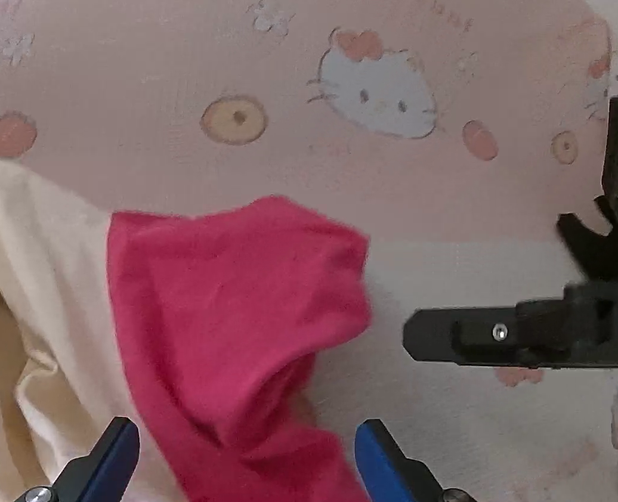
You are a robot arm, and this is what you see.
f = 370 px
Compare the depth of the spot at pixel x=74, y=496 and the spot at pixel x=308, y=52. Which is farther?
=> The spot at pixel x=308, y=52
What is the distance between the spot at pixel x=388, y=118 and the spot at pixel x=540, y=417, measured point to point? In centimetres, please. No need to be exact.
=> 37 cm
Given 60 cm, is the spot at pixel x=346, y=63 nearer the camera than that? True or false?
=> True
